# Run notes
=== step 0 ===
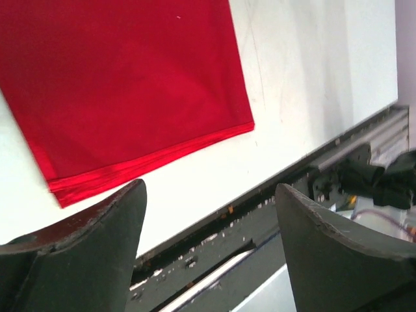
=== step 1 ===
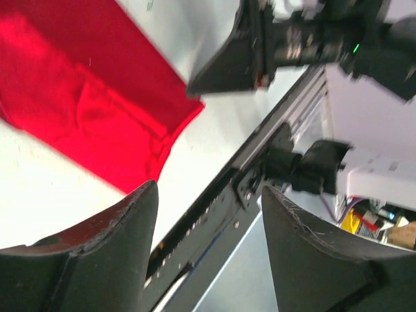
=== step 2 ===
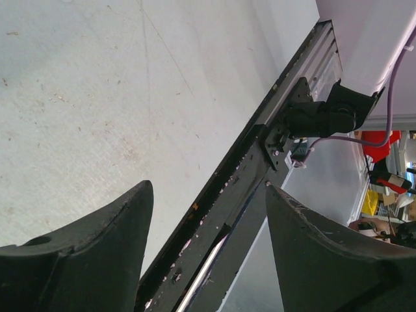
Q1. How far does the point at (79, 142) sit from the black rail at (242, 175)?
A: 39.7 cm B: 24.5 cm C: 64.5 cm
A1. B

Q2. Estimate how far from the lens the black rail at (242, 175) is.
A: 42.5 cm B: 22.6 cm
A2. A

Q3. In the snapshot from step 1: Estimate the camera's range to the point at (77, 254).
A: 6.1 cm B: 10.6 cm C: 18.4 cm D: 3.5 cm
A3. A

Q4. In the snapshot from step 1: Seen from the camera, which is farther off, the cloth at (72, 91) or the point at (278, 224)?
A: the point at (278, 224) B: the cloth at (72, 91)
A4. B

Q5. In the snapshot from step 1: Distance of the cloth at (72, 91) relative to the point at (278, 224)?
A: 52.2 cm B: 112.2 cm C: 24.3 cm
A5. C

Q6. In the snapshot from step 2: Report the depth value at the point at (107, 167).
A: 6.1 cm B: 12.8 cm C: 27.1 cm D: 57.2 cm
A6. C

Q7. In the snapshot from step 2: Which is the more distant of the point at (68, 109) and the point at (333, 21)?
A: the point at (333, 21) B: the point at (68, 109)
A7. A

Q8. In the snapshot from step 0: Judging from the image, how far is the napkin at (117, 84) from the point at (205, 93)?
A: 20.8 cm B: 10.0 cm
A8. B

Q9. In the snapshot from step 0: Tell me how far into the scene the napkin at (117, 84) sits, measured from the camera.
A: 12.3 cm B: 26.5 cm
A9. B

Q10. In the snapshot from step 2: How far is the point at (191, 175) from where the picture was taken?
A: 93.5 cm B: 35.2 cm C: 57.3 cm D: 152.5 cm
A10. B

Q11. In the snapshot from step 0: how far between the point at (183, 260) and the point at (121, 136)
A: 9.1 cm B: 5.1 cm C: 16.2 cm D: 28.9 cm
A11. C

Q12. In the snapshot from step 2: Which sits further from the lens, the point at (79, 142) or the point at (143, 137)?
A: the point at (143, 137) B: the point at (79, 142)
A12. A

